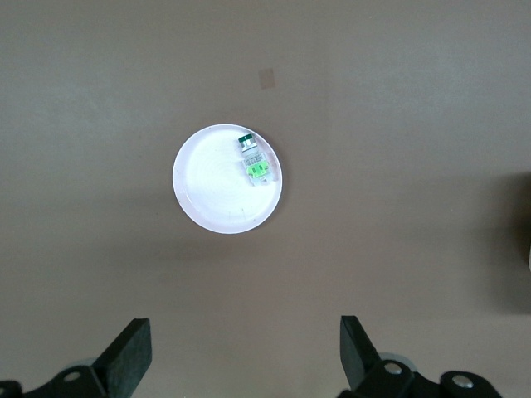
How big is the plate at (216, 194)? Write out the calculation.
Actual size ≈ 18.4 cm
Opposite edges: (227, 124), (227, 233)
Size in pixels = 233 − 124 = 109 px
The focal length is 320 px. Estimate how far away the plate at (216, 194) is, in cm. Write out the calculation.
Distance from the camera = focal length × actual size / size in pixels = 320 × 18.4 / 109 = 54.0 cm
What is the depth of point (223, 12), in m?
0.501
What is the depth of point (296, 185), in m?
0.547
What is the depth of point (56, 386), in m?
0.098
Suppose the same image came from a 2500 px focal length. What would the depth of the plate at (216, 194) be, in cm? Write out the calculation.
Distance from the camera = focal length × actual size / size in pixels = 2500 × 18.4 / 109 = 422.0 cm
